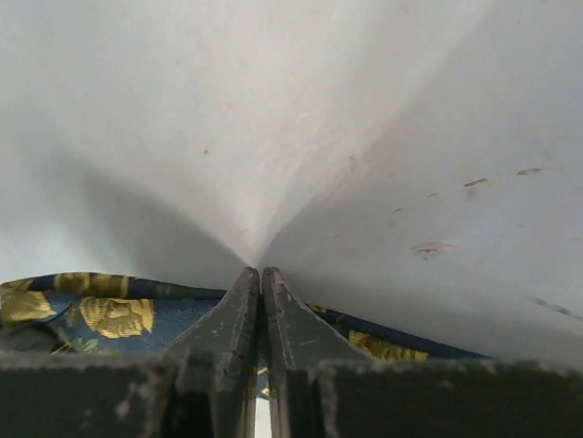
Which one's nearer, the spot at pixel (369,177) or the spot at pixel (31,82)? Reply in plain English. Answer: Between the spot at pixel (369,177) and the spot at pixel (31,82), the one that comes first in depth is the spot at pixel (369,177).
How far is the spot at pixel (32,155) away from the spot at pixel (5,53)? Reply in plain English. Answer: From the spot at pixel (32,155) to the spot at pixel (5,53) it is 4.3 cm.
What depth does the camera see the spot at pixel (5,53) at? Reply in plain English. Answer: From the viewpoint of this photo, the spot at pixel (5,53) is 17.8 cm away.
